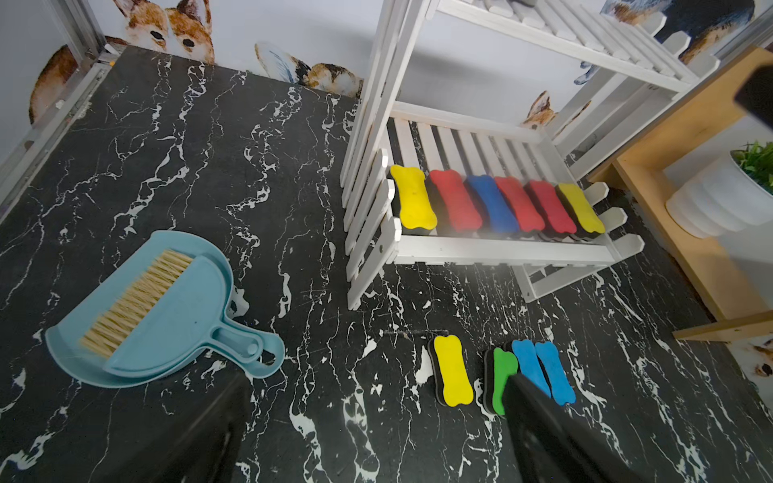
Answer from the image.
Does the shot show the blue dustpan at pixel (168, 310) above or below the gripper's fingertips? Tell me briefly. In the shot, the blue dustpan at pixel (168, 310) is above the gripper's fingertips.
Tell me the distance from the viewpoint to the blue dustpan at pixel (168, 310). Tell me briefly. 270 mm from the camera.
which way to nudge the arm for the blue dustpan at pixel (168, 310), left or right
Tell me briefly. Left.
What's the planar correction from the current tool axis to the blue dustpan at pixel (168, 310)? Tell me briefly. Move 210 mm to the left and 96 mm down.
